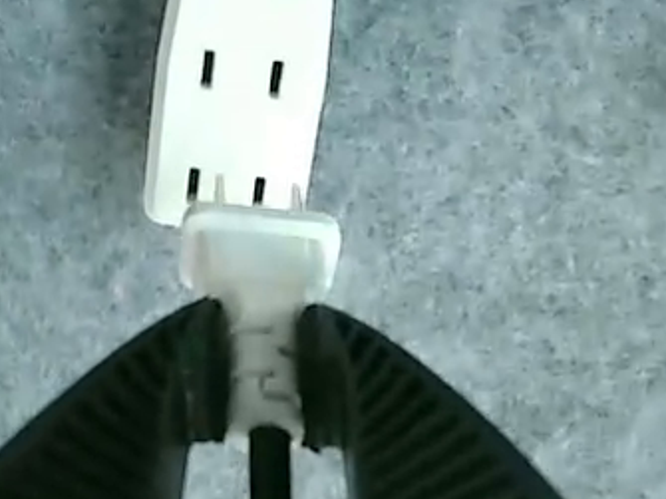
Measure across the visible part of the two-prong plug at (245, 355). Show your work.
Real size: about 3.4 cm
Opposite edges: (236, 435), (264, 208)
Apparent size = sqrt((264 - 236)^2 + (435 - 208)^2) = 229 px
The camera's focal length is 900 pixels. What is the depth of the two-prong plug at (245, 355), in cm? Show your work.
Depth = focal length * real size / apparent size = 900 * 3.4 / 229 = 13.4 cm
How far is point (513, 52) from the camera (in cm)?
20.0
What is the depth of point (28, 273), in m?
0.20
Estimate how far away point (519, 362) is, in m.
0.23
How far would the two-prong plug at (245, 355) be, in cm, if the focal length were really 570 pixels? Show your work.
Depth = focal length * real size / apparent size = 570 * 3.4 / 229 = 8.5 cm
